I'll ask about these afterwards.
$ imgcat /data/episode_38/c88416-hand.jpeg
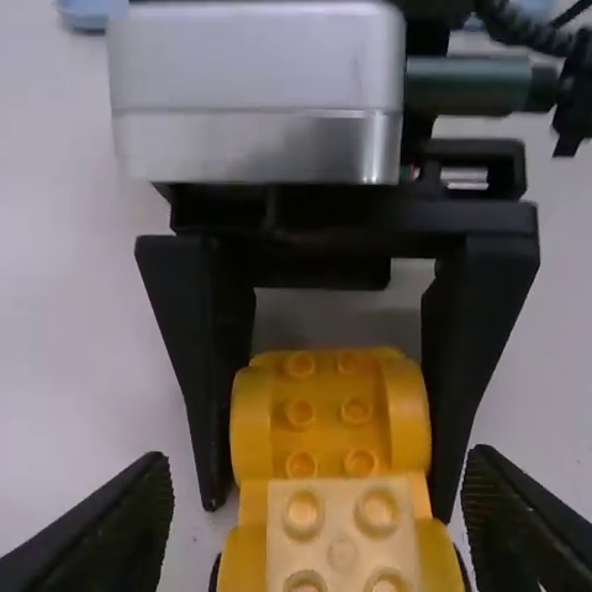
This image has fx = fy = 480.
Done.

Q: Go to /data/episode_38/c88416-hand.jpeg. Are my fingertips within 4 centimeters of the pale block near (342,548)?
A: Yes
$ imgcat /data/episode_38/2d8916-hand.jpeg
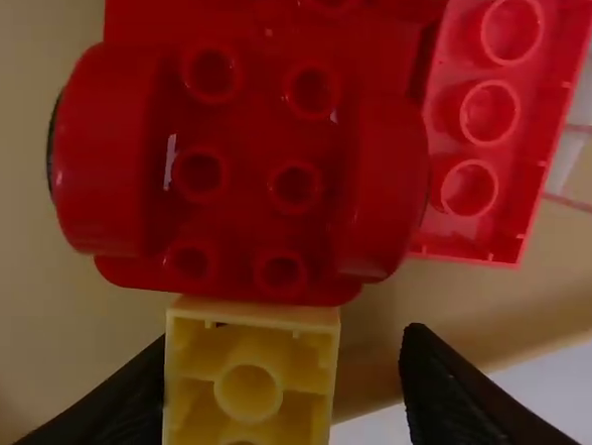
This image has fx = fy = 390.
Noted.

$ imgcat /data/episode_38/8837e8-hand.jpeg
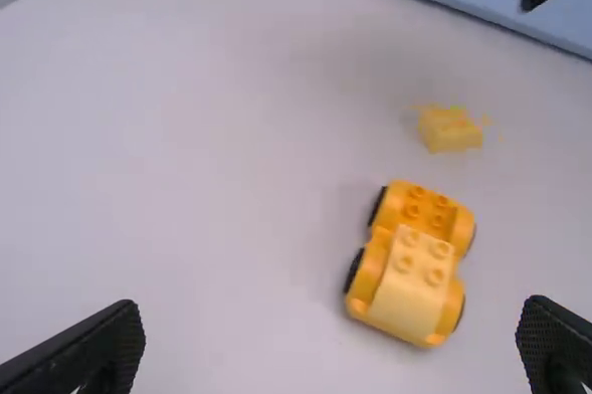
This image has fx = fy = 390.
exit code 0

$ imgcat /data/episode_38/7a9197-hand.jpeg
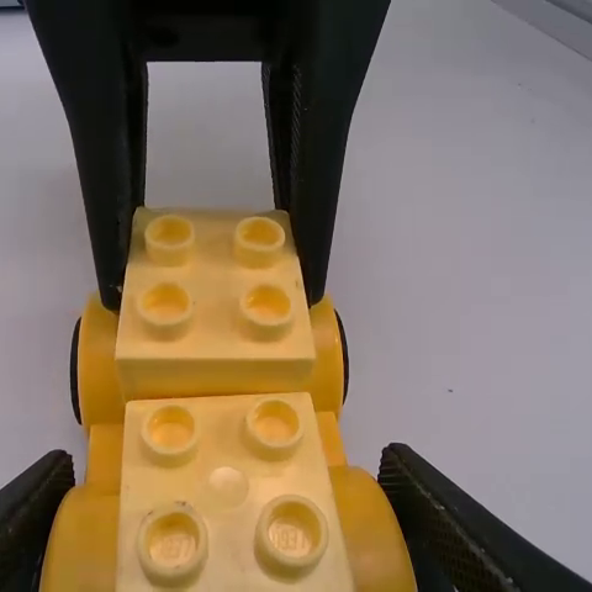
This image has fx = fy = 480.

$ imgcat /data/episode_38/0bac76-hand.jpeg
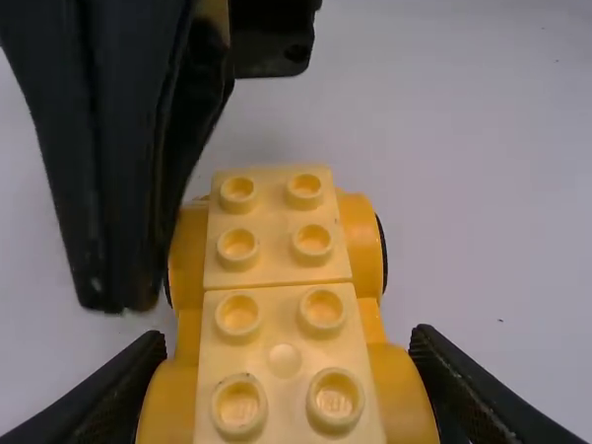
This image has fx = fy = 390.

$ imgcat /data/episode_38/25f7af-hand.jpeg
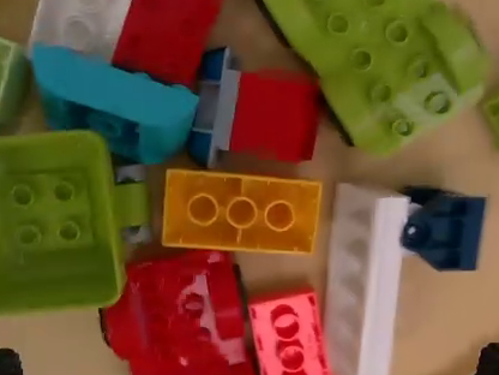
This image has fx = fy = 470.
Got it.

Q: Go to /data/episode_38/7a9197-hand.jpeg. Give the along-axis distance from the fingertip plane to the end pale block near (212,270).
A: 1.7 centimeters
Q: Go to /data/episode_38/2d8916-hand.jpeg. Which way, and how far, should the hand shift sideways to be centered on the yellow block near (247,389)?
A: Left by 0.9 centimeters
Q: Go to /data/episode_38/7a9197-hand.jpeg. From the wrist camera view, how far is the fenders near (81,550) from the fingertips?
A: 3.5 centimeters
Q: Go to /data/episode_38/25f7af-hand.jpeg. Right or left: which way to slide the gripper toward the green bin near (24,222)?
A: Left
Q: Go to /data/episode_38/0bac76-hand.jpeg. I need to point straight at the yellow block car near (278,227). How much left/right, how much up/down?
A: Left by 0.2 centimeters, up by 3.0 centimeters
